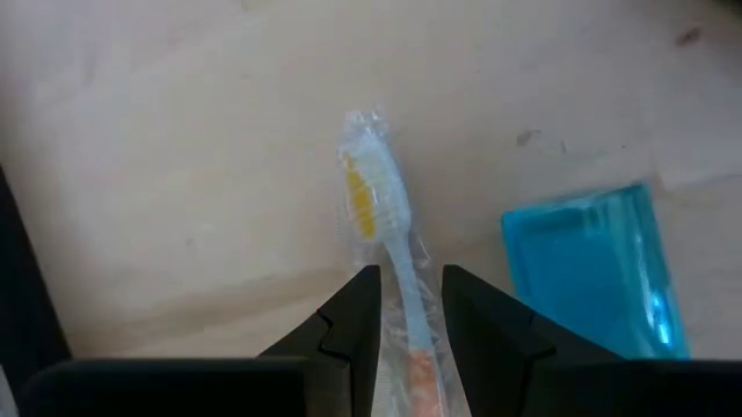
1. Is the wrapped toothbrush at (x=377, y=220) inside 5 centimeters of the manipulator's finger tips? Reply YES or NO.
YES
